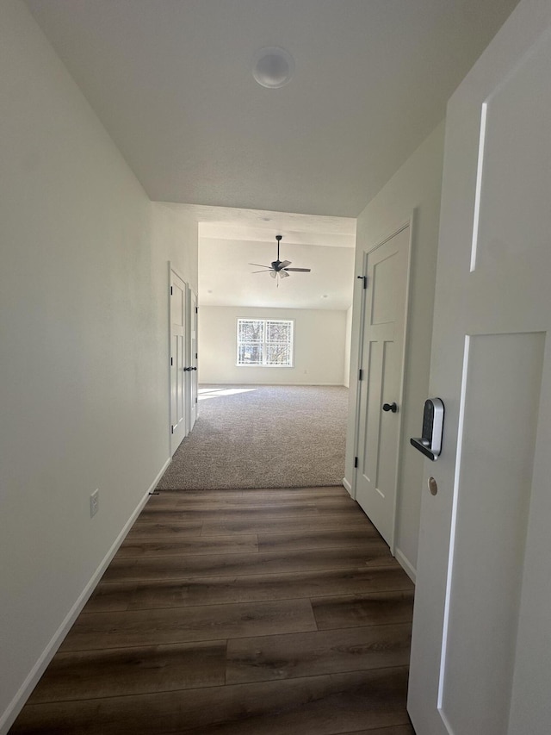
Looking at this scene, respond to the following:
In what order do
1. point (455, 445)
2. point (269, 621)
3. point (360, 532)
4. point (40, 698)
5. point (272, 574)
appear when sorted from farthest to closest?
point (360, 532), point (272, 574), point (269, 621), point (40, 698), point (455, 445)

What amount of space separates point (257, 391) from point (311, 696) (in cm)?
677

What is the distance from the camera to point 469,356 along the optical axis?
74 cm

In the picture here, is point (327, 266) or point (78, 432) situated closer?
point (78, 432)

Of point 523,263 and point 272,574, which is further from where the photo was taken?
point 272,574

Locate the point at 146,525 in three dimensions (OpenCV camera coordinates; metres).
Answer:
(-0.89, 1.09, 2.02)

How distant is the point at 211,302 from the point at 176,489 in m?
6.93

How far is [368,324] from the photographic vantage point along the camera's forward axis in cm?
221

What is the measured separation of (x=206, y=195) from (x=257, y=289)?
5.83 metres

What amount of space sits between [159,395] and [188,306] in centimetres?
158

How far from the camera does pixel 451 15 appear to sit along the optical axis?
0.96m

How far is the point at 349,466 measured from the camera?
255cm

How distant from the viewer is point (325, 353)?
944cm

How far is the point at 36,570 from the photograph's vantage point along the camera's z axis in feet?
3.54

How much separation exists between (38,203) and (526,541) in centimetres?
170

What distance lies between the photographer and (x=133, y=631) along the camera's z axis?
1.29 metres

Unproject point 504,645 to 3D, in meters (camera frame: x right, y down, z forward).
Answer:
(0.48, 0.58, 0.61)

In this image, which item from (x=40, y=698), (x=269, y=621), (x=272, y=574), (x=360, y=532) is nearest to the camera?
(x=40, y=698)

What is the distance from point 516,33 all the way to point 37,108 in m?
1.43

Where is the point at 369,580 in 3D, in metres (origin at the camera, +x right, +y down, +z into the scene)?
(0.52, 1.17, 1.60)

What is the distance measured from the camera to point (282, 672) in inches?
44.9

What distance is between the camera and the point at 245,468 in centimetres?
296

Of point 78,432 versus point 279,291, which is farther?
point 279,291
